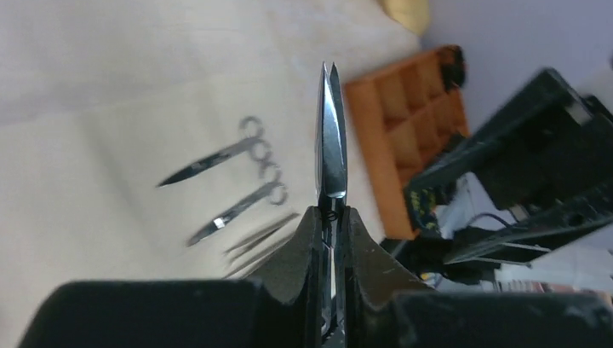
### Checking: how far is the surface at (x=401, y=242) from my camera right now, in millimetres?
609 millimetres

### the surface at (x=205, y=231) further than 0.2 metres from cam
Yes

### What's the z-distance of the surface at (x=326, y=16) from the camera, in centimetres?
52.7 centimetres

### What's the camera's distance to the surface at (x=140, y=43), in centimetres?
33.0 centimetres

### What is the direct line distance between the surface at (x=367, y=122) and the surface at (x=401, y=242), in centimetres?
21.4 centimetres

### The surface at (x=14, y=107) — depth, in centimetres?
26.6 centimetres

